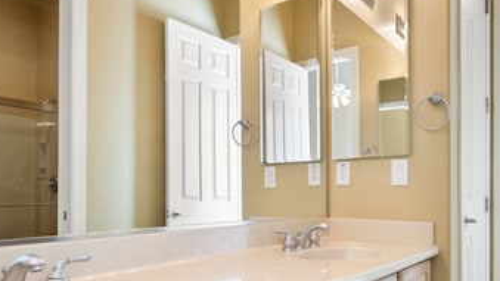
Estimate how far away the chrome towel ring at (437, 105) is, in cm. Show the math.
Edges: (433, 91), (433, 131)
Real size ≈ 17.6 cm
Size in pixels = 131 - 91 = 40 px
Focal length ≈ 430 px
Distance from the camera = focal length · real size / size in pixels = 430 · 17.6 / 40 = 189.2 cm
